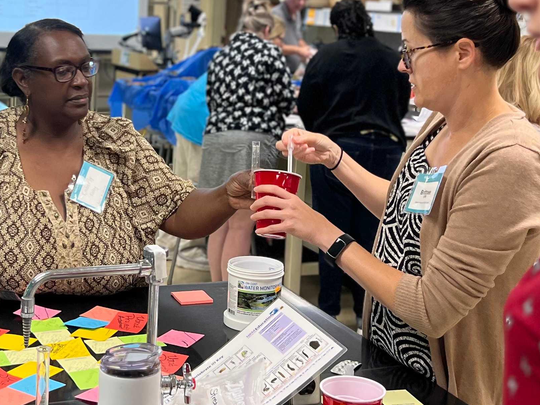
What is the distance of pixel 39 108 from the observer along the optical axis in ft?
7.84

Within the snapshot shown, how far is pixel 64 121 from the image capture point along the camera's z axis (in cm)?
239

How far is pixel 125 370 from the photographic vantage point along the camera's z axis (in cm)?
127

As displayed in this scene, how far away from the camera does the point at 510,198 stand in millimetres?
1761

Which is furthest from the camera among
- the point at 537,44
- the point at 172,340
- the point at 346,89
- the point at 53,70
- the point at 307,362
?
the point at 346,89

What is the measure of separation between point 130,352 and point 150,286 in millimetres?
383

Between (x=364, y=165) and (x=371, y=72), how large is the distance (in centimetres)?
46

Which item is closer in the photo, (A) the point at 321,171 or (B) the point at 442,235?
(B) the point at 442,235

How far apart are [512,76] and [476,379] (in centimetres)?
103

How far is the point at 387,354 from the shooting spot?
6.40 feet

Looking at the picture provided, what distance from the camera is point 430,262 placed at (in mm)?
1811

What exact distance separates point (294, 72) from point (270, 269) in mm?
4624

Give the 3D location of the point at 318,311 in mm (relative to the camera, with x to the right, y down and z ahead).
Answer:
(109, 251, 2129)

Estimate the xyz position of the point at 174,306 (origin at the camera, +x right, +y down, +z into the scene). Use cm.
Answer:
(-23, 25, 217)

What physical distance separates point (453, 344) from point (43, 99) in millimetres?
1241

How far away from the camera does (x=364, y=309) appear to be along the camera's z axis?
2.14 metres

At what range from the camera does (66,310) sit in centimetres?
209

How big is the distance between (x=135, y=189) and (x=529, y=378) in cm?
183

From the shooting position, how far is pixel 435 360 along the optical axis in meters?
1.89

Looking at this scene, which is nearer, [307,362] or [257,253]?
[307,362]

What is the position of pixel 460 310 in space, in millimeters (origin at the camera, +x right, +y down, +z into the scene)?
(363, 204, 1784)

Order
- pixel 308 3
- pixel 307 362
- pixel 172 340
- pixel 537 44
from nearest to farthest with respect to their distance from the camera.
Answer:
pixel 537 44 → pixel 307 362 → pixel 172 340 → pixel 308 3
